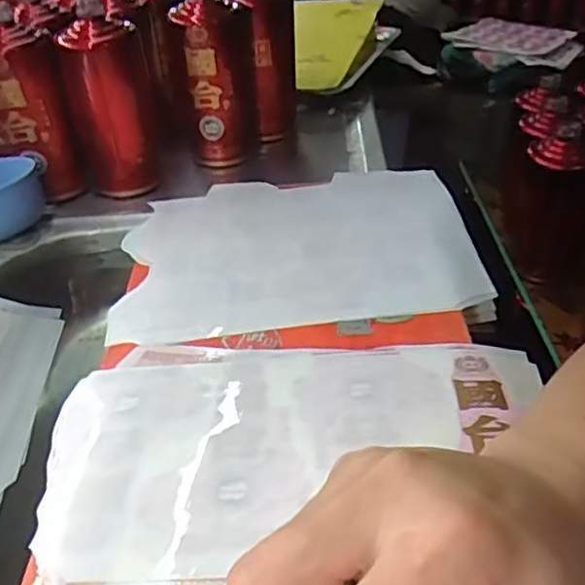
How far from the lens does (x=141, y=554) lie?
1.140ft

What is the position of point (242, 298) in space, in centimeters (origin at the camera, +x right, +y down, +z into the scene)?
(-4.1, 0.5, 53.6)

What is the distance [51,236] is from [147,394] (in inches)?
10.10

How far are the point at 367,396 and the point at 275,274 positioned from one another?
16.8cm

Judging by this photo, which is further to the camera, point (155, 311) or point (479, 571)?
point (155, 311)

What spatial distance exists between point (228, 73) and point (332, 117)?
21.6 centimetres

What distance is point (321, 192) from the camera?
64.9 cm

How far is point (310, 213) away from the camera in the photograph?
0.62 m

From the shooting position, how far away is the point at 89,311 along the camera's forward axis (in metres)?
0.77

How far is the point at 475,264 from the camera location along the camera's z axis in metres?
0.55

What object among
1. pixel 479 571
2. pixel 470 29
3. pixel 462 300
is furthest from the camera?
pixel 470 29

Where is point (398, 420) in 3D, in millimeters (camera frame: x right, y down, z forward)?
(67, 80, 410)

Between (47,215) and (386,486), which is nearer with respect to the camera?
(386,486)

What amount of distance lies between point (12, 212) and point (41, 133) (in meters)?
0.09

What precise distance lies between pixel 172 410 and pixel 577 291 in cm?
57.3

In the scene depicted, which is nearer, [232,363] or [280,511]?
[280,511]

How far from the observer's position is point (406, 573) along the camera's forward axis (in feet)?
0.51

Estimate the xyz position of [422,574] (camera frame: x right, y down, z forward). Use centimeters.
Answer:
(3.1, 6.7, 15.4)

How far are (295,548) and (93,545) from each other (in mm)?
229

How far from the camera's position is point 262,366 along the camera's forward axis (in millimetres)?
462

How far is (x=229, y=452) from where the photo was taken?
1.298ft

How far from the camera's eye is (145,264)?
583mm

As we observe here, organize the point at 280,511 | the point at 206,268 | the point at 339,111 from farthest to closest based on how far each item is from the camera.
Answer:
the point at 339,111 → the point at 206,268 → the point at 280,511
